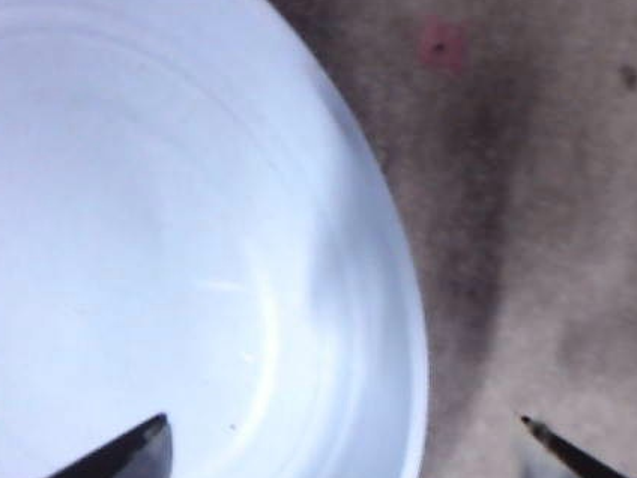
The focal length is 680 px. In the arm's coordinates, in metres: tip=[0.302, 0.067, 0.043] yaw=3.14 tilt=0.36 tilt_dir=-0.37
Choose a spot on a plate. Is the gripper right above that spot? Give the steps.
Plate: pixel (132, 220)
Spot straight below the gripper: (393, 380)
Offset right in the image ~ -0.071 m
Offset up in the image ~ 0.035 m
Image right, in the arm's axes = (cos(yaw), sin(yaw)) = (cos(3.14), sin(3.14)) = (-1.000, 0.002)
Image up, in the arm's axes = (-sin(yaw), cos(yaw)) = (-0.002, -1.000)
Move = offset right * image right + offset up * image up = -0.071 * (-1.000, 0.002) + 0.035 * (-0.002, -1.000) = (0.071, -0.035) m
Target = tip + move = (0.302, 0.067) + (0.071, -0.035) = (0.373, 0.032) m
Distance to move = sqrt(0.071**2 + (-0.035)**2) = 0.079 m
Lined up (within 0.02 m)? 0.079 >= 0.02, so no
